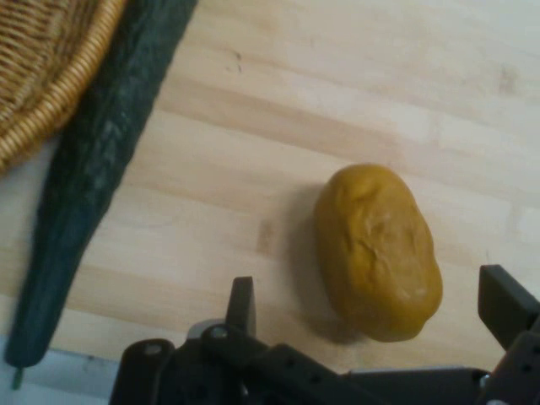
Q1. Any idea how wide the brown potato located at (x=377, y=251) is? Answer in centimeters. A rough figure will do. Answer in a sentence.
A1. A grasp on the brown potato located at (x=377, y=251) requires a jaw opening of about 6 centimeters.

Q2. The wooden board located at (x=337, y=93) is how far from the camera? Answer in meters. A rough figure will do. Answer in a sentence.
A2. Looking through the camera, the wooden board located at (x=337, y=93) is about 0.32 meters away.

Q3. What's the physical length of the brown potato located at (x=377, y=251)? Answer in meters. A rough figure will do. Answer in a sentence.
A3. Measured along its longest side, the brown potato located at (x=377, y=251) is about 0.09 meters.

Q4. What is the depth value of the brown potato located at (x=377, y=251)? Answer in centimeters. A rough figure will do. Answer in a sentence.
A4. The estimated depth of the brown potato located at (x=377, y=251) from the camera is 24 centimeters.

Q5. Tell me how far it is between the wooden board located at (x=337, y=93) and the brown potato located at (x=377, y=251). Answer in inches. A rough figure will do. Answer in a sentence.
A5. The distance of the wooden board located at (x=337, y=93) from the brown potato located at (x=377, y=251) is about 5 inches.

